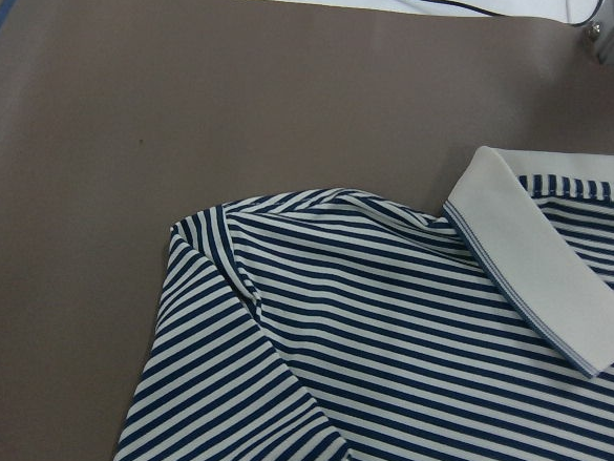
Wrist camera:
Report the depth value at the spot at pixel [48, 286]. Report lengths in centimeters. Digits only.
23.6
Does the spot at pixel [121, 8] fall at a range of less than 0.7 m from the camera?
yep
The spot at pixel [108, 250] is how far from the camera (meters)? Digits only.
0.244
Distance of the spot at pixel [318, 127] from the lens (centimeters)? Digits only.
27.3
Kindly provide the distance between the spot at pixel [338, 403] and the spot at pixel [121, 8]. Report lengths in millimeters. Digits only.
275
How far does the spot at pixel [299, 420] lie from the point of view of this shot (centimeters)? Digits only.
19.7
